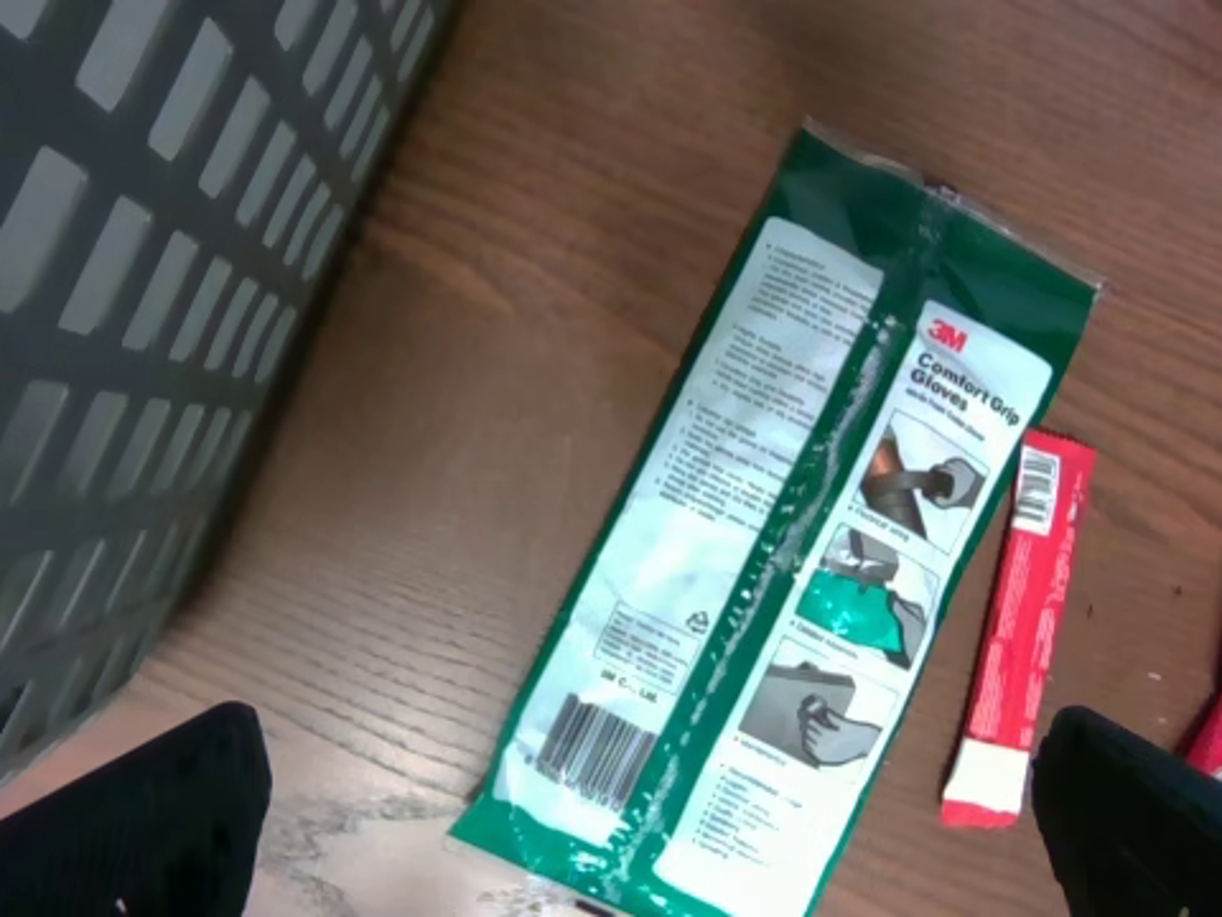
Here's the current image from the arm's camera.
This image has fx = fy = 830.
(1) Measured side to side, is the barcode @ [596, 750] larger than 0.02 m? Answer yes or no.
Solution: Yes
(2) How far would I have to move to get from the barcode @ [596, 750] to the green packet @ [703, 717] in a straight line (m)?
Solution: About 0.041 m.
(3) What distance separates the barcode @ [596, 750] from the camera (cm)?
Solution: 30.2 cm.
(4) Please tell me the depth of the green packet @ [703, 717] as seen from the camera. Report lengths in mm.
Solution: Looks like 305 mm.
